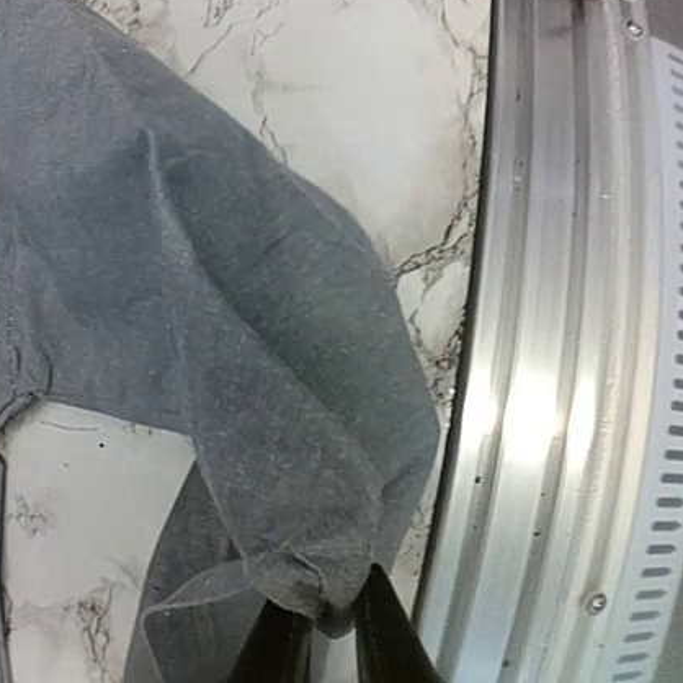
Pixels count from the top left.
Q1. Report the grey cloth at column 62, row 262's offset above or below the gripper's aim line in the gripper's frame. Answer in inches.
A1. up 1.1 in

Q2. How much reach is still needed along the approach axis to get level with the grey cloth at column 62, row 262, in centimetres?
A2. approx. 9.8 cm

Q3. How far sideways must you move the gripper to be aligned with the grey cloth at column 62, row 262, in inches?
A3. left 3.6 in

